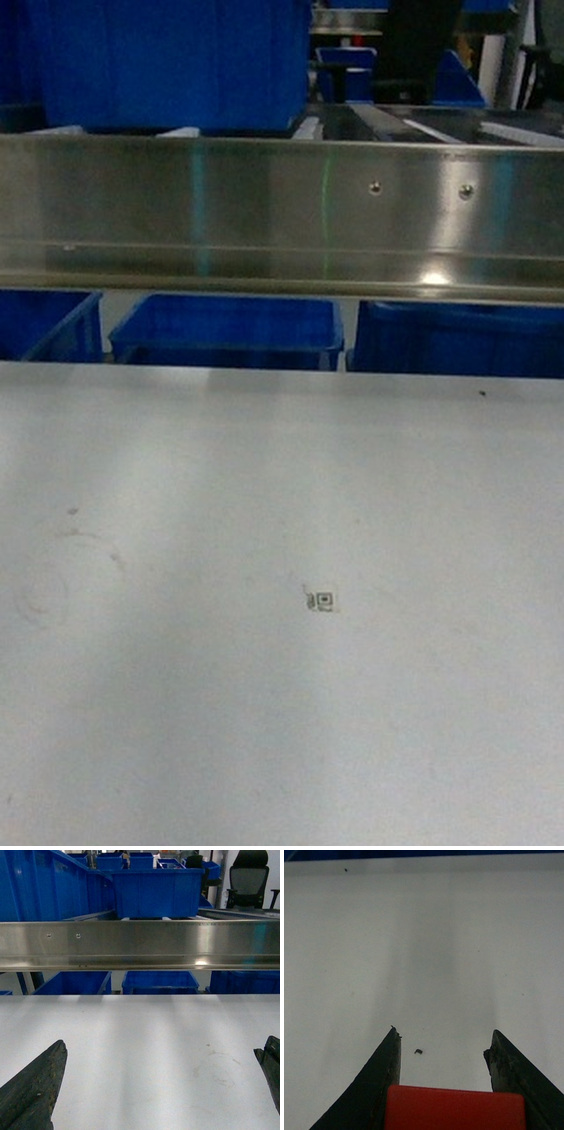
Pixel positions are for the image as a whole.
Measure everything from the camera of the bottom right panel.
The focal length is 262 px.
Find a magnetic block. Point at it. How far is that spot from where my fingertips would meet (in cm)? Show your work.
Where the fingertips would meet: at (444, 1038), depth ≈ 10.1 cm
Magnetic block: at (454, 1108), depth ≈ 6.2 cm
Ahead = object depth - fingertip depth = 6.2 - 10.1 = -3.9 cm
Right of the fingertips ≈ -0.1 cm
Down from the fingertips ≈ 0.8 cm
Distance = sqrt(ahead^2 + right^2 + down^2) = sqrt((-3.9)^2 + (-0.1)^2 + 0.8^2) = 4.0 cm
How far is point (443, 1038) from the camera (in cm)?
22.4
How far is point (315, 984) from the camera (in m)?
0.266
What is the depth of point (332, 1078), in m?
0.214
